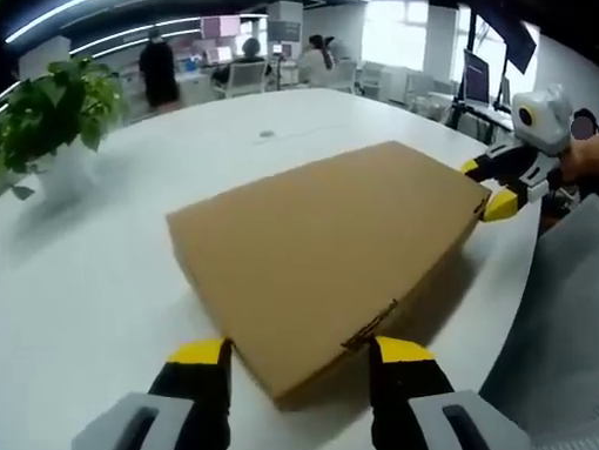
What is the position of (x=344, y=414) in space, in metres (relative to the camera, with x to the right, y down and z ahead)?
(0.034, 0.142, 0.145)

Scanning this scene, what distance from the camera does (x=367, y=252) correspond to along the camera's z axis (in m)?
0.144

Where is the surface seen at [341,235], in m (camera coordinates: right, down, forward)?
(0.026, 0.007, 0.155)

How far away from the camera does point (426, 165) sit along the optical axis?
10.12 inches

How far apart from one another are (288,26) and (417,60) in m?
2.702

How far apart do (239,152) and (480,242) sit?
18.66 inches

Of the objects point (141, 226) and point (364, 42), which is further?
point (364, 42)

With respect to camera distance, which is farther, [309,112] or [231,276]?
[309,112]

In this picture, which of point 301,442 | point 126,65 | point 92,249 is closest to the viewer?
point 301,442

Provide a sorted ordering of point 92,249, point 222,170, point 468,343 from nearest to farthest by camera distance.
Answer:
1. point 468,343
2. point 92,249
3. point 222,170

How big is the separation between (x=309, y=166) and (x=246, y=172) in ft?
0.750

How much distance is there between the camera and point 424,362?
0.259ft

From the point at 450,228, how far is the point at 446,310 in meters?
0.099

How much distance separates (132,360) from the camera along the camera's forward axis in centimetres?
16.3

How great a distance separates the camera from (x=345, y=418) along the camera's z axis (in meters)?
0.141

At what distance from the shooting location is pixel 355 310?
114mm

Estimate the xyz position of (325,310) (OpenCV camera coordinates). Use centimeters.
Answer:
(1.3, 4.1, 11.4)

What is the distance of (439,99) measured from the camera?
1.968 m

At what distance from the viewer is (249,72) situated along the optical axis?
230.2 centimetres

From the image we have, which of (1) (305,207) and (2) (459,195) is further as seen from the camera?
(2) (459,195)

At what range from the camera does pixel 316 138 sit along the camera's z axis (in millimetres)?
561

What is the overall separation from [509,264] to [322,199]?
0.980 ft

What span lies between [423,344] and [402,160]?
0.650ft
